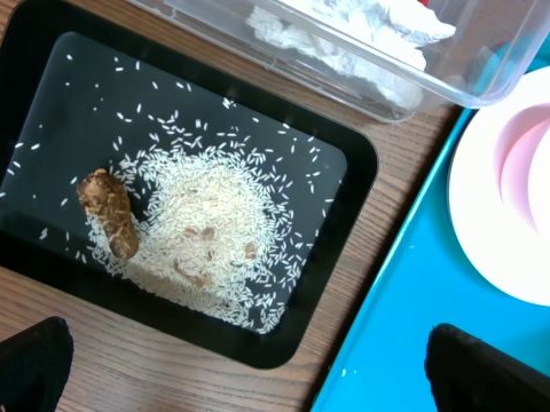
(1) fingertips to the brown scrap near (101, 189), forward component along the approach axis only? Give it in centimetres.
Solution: 17.6 centimetres
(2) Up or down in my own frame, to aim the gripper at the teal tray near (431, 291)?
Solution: Down
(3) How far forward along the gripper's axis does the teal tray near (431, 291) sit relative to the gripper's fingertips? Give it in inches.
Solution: 6.9 inches
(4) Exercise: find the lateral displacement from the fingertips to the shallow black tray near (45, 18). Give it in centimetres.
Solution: Left 14.5 centimetres
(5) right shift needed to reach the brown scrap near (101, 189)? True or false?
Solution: False
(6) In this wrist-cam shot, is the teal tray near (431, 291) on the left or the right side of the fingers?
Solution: Right
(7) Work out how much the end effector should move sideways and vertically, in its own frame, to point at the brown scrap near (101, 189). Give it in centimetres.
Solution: Left 10.8 centimetres; down 3.5 centimetres
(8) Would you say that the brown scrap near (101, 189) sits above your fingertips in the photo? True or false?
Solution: True
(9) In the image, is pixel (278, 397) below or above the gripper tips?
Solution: Below
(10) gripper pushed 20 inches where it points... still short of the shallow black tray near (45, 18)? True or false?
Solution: False
